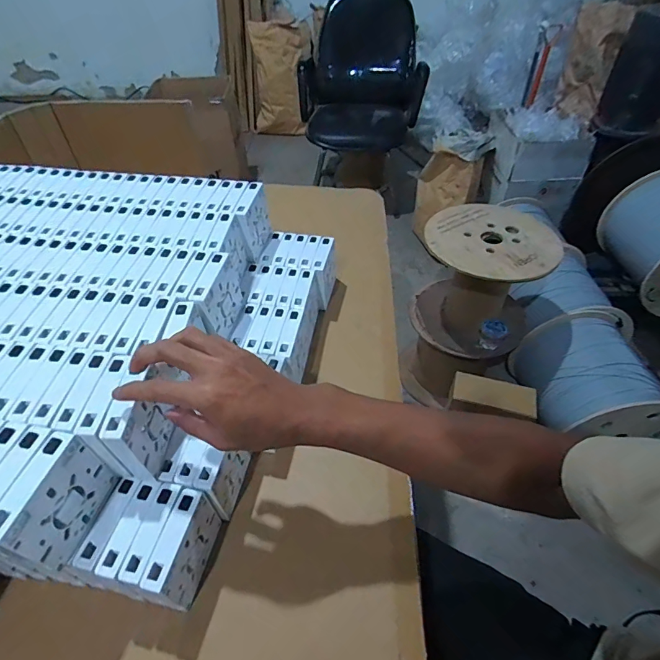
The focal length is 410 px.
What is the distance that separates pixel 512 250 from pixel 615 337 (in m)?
0.443

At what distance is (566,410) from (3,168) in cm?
131.7

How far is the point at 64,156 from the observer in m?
0.902

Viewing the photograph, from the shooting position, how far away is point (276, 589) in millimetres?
418

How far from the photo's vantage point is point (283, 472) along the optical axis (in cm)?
49.7

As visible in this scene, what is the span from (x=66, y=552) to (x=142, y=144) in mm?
917

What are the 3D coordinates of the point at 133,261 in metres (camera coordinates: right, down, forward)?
(-0.242, -0.084, 0.508)

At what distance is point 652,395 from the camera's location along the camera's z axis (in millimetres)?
1059

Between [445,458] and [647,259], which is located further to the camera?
[647,259]

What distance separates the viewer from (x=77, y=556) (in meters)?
0.357

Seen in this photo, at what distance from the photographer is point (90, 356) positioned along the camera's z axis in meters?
0.403

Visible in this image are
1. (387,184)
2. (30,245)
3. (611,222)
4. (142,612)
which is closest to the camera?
(142,612)

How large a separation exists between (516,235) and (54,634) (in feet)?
3.821

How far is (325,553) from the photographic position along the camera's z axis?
1.417 feet

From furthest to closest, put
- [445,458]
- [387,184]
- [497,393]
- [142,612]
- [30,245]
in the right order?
[387,184] > [497,393] > [30,245] > [142,612] > [445,458]

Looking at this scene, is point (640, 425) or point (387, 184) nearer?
point (640, 425)

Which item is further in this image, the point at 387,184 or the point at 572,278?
the point at 387,184

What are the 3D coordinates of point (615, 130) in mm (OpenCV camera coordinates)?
(1069, -746, 1546)

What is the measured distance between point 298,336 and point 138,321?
196 mm

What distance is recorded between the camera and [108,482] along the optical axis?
0.394 metres

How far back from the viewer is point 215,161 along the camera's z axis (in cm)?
194.1

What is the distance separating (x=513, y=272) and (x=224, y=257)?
75.0 cm

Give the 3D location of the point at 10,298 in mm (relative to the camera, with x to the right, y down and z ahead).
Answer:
(-358, -36, 463)
